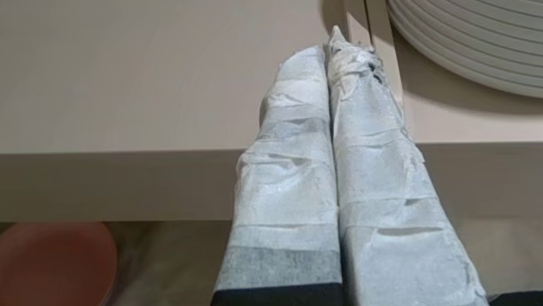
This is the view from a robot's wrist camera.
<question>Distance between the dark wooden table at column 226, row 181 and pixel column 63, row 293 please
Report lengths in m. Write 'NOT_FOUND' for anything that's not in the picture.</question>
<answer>NOT_FOUND</answer>
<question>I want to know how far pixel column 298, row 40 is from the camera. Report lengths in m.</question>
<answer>It's roughly 0.446 m from the lens.</answer>
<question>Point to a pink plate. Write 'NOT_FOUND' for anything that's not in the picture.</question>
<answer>column 42, row 279</answer>
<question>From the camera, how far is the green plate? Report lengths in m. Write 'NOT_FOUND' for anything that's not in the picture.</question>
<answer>NOT_FOUND</answer>
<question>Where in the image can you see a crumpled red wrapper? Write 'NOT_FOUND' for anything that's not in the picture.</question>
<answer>NOT_FOUND</answer>
